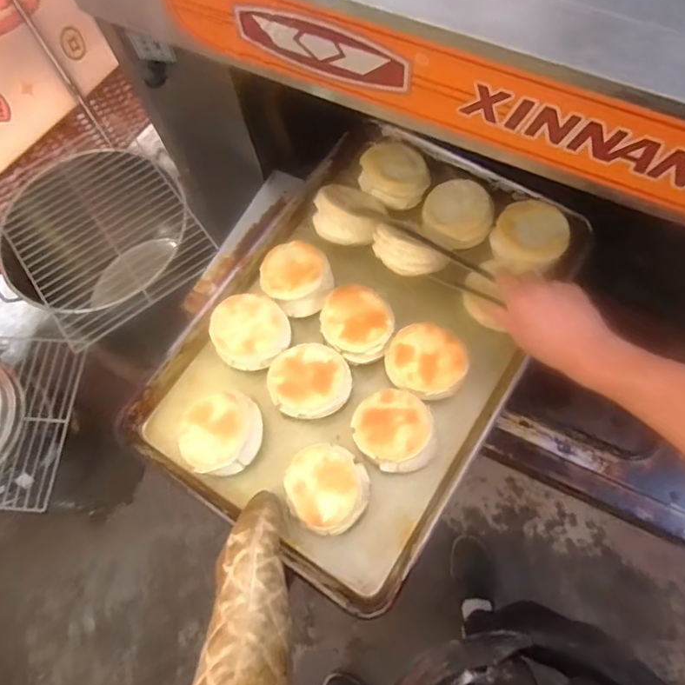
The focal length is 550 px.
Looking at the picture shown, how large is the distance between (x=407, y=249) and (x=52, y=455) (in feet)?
3.600

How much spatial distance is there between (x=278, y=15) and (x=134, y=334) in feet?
4.242

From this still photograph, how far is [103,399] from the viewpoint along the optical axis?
1.656m

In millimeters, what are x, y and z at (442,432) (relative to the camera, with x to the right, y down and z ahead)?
(139, 125, 766)

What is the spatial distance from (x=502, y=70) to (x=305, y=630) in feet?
4.753

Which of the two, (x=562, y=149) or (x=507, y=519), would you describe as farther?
(x=507, y=519)

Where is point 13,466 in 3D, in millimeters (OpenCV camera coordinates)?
(-779, 292, 1330)

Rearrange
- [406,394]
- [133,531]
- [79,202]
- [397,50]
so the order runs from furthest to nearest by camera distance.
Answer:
[133,531], [79,202], [406,394], [397,50]

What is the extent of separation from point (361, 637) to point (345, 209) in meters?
1.162

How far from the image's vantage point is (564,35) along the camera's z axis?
1.373ft

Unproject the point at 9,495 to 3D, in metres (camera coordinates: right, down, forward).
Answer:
(-0.779, 0.357, 1.315)

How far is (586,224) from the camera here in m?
0.752

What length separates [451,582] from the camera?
142.4cm

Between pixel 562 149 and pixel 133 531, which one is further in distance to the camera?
pixel 133 531

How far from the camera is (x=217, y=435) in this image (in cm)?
67.0

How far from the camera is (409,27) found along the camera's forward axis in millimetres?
447

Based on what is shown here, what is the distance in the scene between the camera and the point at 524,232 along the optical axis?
73.7cm

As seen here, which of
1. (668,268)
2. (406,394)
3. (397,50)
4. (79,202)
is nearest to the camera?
(397,50)

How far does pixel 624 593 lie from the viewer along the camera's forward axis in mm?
1480

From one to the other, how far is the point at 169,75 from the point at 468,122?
40.8 cm

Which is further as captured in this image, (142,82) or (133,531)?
(133,531)

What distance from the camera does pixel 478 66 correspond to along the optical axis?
444 millimetres

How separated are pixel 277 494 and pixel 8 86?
1483 millimetres
